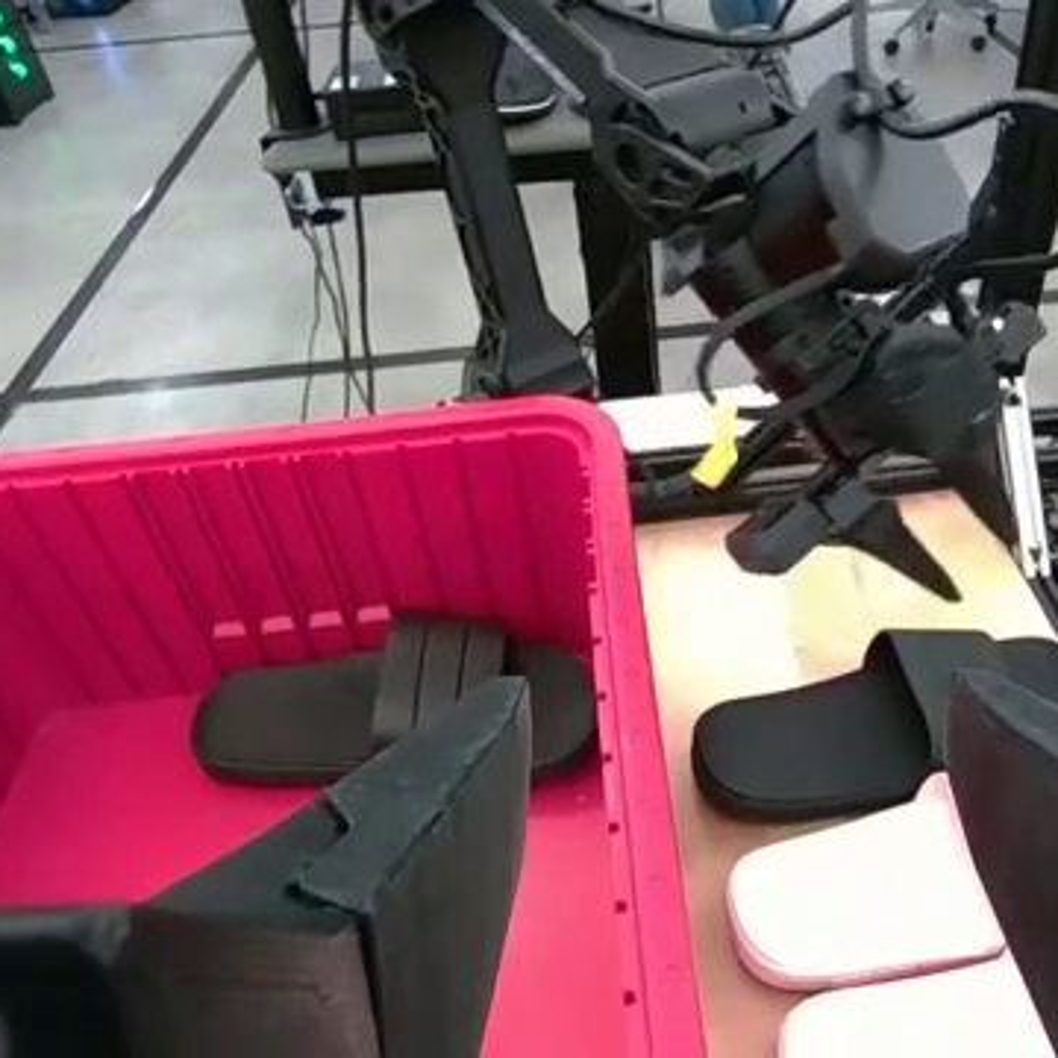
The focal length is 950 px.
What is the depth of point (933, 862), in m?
0.509
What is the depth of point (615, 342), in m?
1.258
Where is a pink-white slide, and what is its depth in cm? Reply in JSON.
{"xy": [856, 897], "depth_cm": 50.1}
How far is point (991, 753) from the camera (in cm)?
9.3
